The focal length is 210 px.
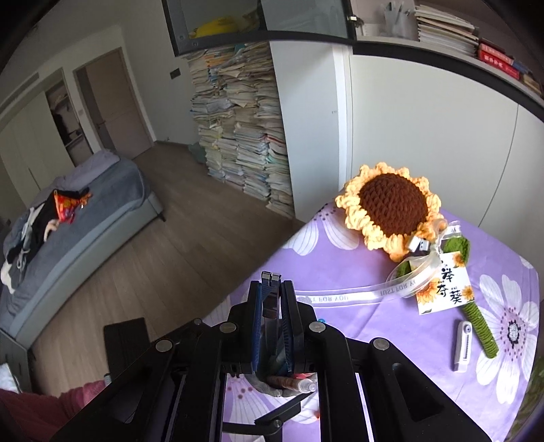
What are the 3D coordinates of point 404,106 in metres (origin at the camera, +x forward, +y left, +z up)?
(0.417, -0.372, 0.352)

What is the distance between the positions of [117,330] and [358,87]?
713 millimetres

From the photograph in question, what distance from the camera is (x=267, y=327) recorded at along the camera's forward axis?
118 millimetres

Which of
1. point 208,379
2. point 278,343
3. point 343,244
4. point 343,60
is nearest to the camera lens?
point 208,379

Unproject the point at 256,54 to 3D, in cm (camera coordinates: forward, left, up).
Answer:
(61.9, 5.5, 71.8)

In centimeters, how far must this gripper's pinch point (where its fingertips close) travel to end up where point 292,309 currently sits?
4.1

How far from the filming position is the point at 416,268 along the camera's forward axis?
0.774ft

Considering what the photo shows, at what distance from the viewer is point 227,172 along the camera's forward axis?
1429 mm

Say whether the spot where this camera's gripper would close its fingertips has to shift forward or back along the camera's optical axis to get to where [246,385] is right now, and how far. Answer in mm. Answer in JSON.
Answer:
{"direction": "forward", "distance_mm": 79}

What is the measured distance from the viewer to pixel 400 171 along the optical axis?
35.5 centimetres

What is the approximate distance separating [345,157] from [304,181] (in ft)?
0.708

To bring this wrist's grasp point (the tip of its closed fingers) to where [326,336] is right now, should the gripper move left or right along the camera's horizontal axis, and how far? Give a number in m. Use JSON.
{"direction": "right", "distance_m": 0.020}

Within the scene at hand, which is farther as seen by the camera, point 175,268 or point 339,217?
point 175,268

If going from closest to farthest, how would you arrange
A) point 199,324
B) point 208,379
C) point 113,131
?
point 208,379 < point 199,324 < point 113,131

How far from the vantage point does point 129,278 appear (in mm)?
1021

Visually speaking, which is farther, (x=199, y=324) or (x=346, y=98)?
(x=346, y=98)

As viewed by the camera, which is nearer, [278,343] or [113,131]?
[278,343]

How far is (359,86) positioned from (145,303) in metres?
1.287

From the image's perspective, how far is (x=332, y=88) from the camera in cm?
48.3

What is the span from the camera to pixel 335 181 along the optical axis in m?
0.717

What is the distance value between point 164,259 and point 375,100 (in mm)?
1236

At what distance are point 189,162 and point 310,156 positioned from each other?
168.8 cm

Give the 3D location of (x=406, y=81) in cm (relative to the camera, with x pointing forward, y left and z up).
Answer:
(36.0, -36.2, 40.4)

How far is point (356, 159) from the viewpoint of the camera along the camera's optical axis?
0.660 metres

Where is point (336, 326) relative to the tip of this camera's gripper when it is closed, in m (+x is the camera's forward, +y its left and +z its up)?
(0.119, -0.086, -0.088)

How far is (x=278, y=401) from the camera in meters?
0.190

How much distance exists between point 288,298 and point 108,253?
4.799ft
